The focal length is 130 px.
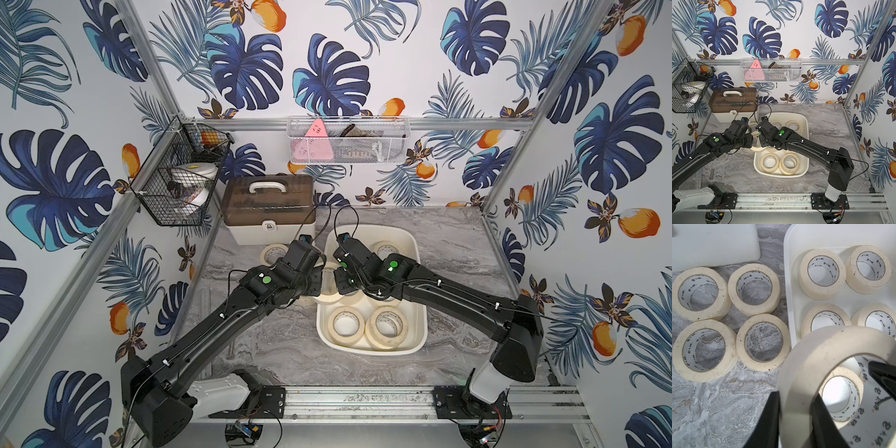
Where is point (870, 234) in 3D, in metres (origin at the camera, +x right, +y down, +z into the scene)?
(0.218, -0.239, 0.284)

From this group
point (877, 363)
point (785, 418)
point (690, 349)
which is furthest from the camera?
point (690, 349)

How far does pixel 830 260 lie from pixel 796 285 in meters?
0.10

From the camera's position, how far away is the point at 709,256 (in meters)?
0.29

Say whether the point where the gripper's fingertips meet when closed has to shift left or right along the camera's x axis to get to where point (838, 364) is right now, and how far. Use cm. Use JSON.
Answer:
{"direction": "right", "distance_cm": 2.6}

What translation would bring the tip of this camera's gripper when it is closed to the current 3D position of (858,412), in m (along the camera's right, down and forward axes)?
(0.070, 0.030, 0.032)

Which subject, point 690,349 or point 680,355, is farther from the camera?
point 690,349

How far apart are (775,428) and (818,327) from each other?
0.853 ft

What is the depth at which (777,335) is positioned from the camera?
30.7cm

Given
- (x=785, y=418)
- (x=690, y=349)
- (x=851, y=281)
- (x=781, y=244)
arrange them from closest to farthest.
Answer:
(x=785, y=418) < (x=690, y=349) < (x=851, y=281) < (x=781, y=244)

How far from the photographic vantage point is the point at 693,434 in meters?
0.28

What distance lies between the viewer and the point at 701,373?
0.26m

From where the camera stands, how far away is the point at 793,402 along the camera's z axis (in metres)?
0.08

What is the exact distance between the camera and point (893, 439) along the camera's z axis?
0.10 meters

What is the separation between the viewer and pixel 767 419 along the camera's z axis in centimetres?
7.2

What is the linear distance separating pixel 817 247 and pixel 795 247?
2.79 inches

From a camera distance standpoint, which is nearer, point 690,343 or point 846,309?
point 690,343

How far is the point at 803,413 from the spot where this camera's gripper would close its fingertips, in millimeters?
19

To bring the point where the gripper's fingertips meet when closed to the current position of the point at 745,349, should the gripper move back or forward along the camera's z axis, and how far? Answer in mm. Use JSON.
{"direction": "forward", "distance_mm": 169}

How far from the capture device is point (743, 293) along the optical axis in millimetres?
321

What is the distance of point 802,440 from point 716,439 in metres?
0.28

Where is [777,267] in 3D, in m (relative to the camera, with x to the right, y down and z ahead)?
(-0.017, -0.174, 0.332)

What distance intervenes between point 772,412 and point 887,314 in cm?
33.9

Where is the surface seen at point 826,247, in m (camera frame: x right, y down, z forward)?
(0.117, -0.228, 0.321)

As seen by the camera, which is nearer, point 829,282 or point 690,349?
point 690,349

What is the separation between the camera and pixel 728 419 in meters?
0.28

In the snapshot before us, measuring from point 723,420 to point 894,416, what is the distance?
0.974 feet
